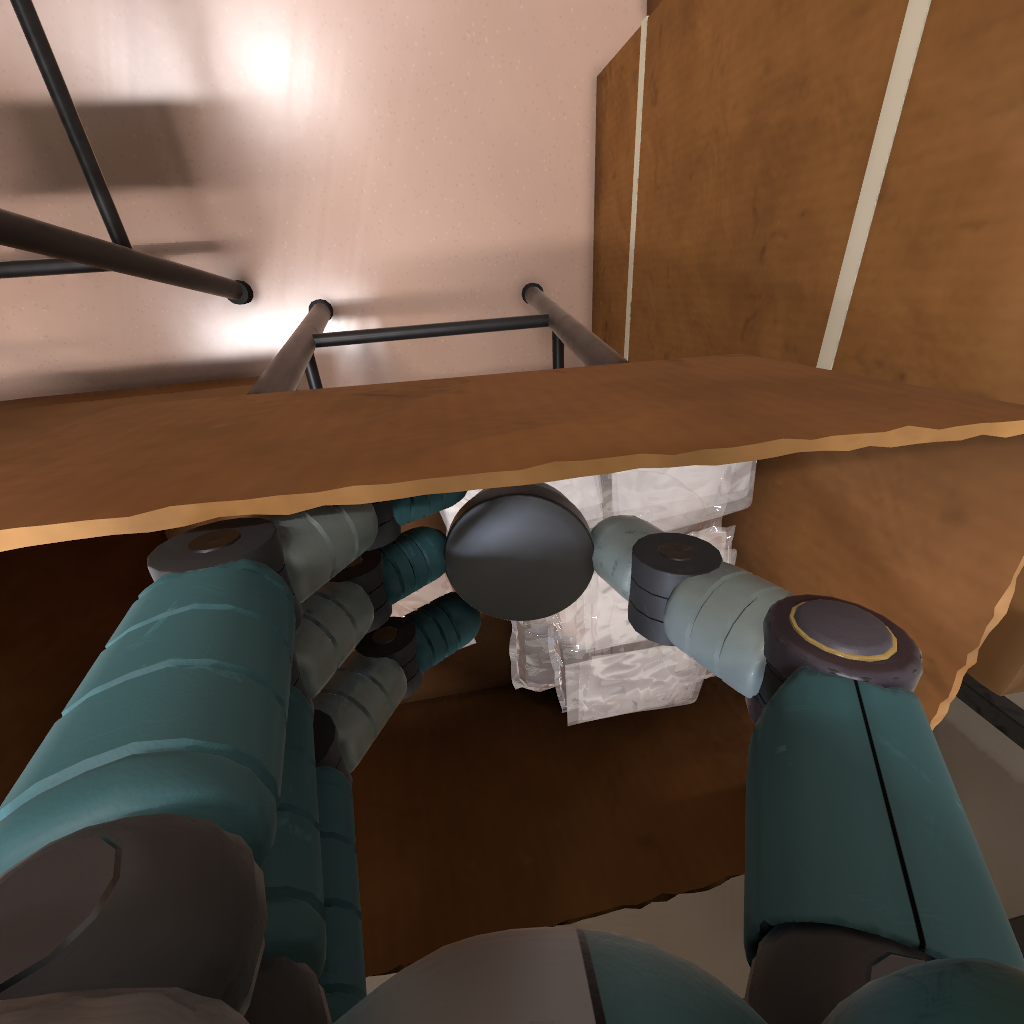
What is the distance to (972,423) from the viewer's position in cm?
11.8

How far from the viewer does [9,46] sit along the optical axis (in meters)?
0.481

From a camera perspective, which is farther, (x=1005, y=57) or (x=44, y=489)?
(x=1005, y=57)

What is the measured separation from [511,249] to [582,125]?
0.573 feet

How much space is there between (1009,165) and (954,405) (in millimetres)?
155

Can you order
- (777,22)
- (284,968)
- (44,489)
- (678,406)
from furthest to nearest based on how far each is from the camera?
(777,22) > (678,406) > (44,489) > (284,968)

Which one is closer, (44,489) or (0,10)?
(44,489)

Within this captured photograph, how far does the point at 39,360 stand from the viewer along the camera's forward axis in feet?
2.016

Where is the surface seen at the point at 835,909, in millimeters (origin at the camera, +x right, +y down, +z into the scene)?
(48, 59, 66)

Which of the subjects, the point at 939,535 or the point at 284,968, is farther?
the point at 939,535

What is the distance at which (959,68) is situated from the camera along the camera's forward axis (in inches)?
8.12

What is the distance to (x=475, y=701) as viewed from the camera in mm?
316

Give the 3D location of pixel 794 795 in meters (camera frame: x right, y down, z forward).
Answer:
(0.054, 0.054, 0.084)

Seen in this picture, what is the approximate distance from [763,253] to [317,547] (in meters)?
0.387

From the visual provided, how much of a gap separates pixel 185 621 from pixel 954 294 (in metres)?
0.337

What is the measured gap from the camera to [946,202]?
0.717ft

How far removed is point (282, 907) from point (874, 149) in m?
0.400

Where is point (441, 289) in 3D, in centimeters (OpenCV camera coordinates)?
(-10.5, -33.1, 66.0)

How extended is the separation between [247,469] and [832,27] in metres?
0.405

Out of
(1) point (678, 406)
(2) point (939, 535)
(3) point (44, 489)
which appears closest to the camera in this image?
(3) point (44, 489)

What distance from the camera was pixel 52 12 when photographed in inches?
18.71

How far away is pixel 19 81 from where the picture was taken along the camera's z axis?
49.4 cm

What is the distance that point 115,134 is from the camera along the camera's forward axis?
0.526 metres
